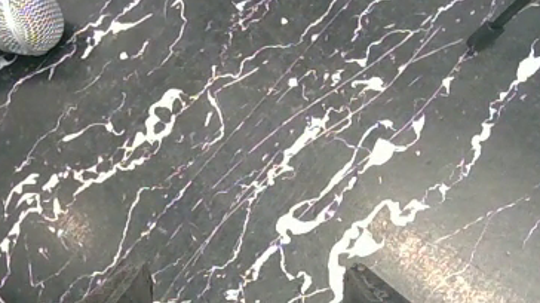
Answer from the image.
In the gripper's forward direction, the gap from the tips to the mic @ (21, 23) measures 292 millimetres.
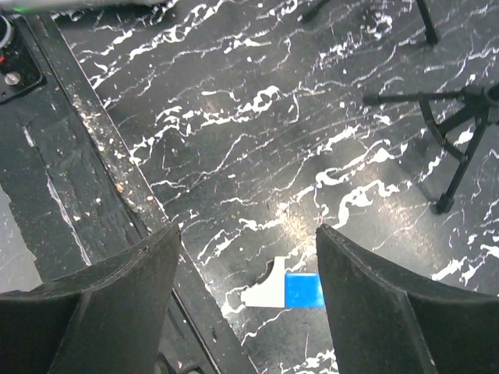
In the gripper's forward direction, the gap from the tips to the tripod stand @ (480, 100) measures 155 millimetres.
